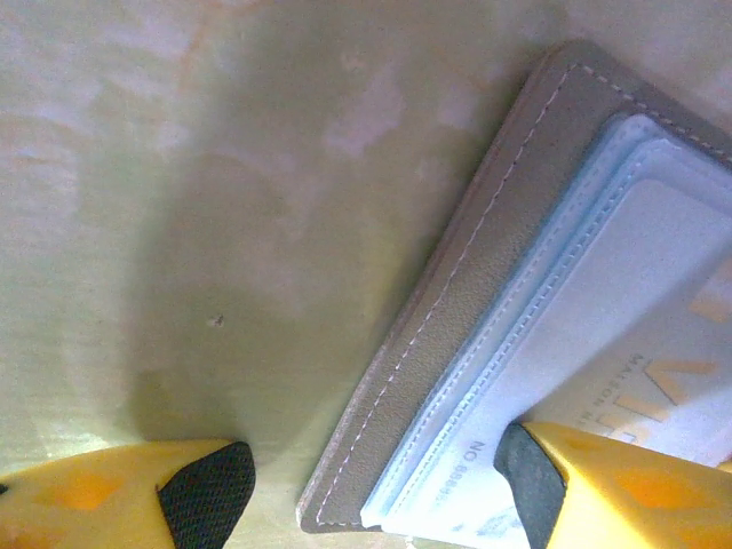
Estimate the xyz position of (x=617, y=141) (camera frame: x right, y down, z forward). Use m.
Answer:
(0.038, -0.020, 0.067)

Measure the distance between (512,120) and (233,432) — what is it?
0.064 m

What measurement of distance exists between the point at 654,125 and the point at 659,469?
0.172 ft

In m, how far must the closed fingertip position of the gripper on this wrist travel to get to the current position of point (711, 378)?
0.076

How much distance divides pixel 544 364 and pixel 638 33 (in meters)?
0.056

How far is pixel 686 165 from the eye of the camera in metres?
0.072

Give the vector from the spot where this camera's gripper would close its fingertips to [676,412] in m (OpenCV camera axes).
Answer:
(0.070, 0.002, 0.007)

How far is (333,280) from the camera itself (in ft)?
0.216

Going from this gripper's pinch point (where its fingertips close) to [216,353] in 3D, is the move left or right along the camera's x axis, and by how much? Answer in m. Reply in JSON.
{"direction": "left", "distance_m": 0.023}

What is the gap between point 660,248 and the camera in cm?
7.9

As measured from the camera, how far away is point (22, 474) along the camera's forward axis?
2.61 inches

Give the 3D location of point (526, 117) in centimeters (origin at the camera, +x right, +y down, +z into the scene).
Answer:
(2.2, -2.2, 6.2)

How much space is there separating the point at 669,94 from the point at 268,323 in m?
0.068

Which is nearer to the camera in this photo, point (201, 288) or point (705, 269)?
point (201, 288)

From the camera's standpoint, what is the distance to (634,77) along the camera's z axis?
63mm

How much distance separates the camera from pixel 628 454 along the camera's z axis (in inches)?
2.85

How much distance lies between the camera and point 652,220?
75 mm

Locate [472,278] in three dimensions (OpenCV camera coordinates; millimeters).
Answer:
(17, 1, 72)

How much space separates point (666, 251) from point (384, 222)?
5.3 centimetres

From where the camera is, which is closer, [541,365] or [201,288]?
[201,288]

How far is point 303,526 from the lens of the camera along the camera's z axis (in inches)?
3.51

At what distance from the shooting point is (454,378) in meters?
0.080

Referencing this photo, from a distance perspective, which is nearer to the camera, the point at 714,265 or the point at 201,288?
the point at 201,288

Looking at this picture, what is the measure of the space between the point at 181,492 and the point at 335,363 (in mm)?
30
